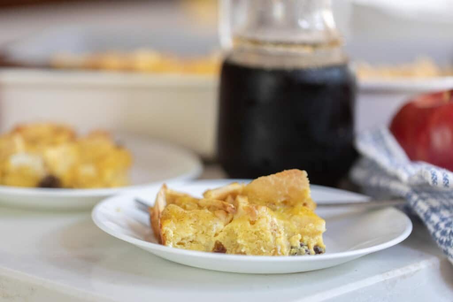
3D distance between the white plate near column 339, row 231 and the golden custard bread near column 242, row 218 (millimeters): 83
camera-to-white plate near column 339, row 231 distance (millimeters): 538
the golden custard bread near column 242, row 218 depth (from camera) (millimeters): 480
